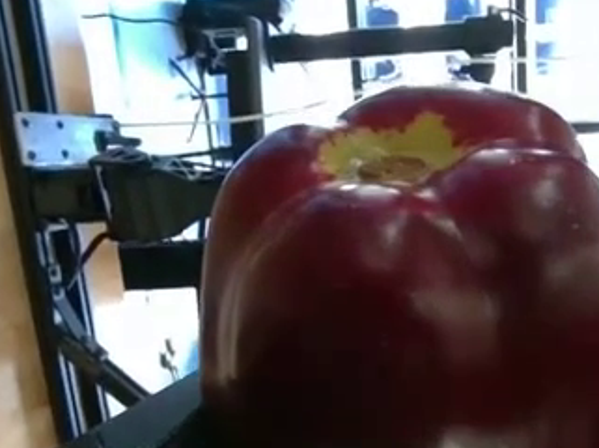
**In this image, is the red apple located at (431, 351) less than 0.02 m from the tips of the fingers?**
no

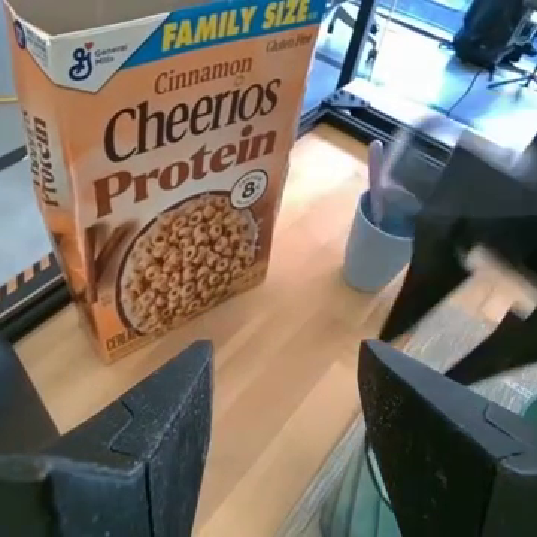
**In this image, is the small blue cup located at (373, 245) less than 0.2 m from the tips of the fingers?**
no

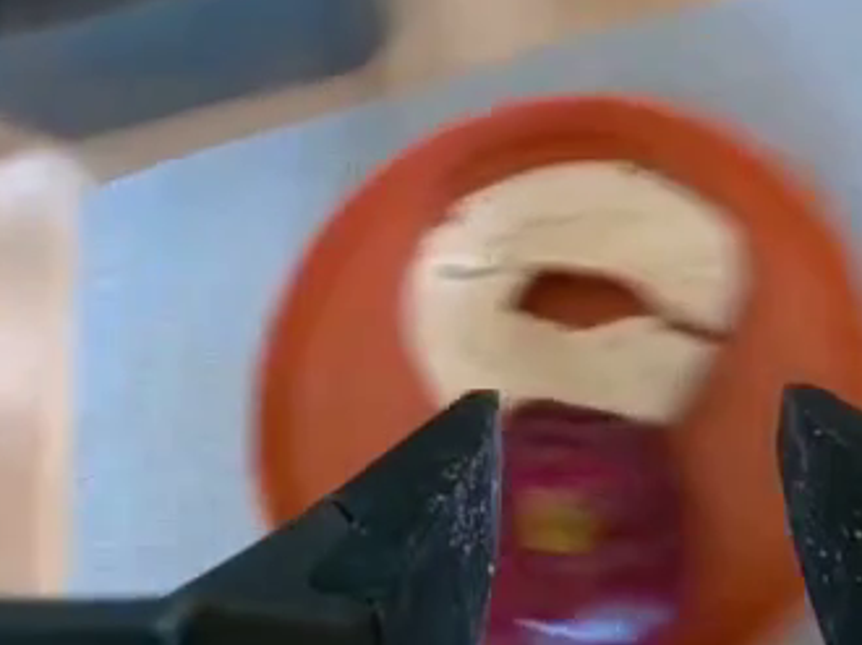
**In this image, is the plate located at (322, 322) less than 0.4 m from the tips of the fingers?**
yes

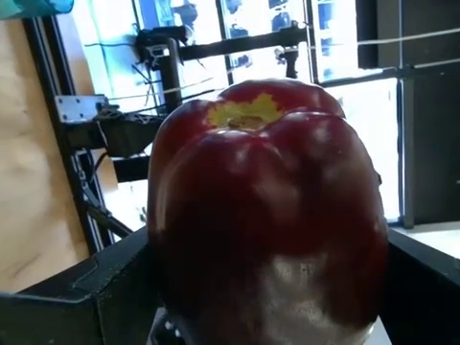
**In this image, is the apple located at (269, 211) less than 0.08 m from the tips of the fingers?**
yes

